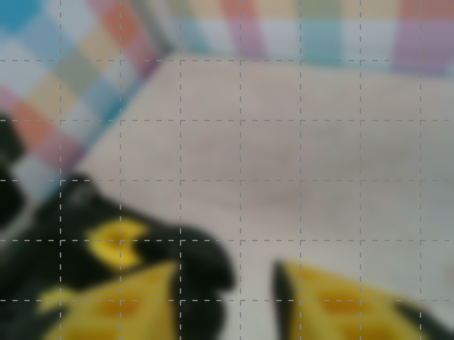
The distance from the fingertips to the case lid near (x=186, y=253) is 3 cm.
